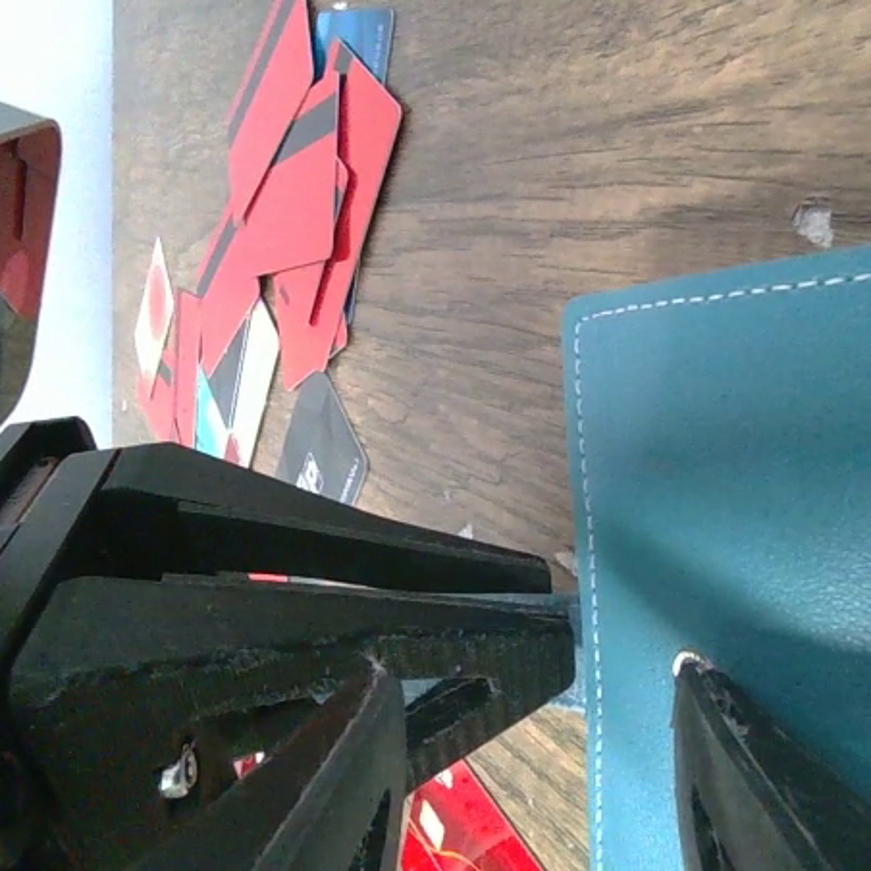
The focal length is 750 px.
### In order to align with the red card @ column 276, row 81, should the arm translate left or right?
left

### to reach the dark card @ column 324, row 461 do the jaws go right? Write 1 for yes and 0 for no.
0

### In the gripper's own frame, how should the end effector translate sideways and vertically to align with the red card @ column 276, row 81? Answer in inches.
3.6 inches left and 3.0 inches up

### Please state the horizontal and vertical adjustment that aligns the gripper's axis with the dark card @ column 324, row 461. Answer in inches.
2.7 inches left and 1.4 inches down

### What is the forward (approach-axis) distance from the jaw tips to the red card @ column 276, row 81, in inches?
8.5 inches

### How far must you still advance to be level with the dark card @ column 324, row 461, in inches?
5.7 inches

